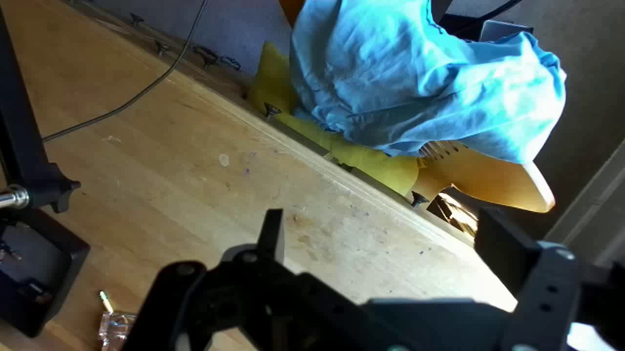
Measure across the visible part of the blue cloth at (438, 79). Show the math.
Actual span ≈ 33.8 cm
Opposite edges: (290, 70), (565, 87)
Span in pixels = √((565 − 290)² + (87 − 70)²) = 276 px
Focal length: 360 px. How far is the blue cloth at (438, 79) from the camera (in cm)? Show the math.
Distance = focal length × actual span / span in pixels = 360 × 33.8 / 276 = 44.1 cm
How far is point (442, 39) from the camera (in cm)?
42.4
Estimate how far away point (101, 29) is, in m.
0.504
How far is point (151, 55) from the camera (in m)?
0.496
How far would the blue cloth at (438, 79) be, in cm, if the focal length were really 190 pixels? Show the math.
Distance = focal length × actual span / span in pixels = 190 × 33.8 / 276 = 23.3 cm
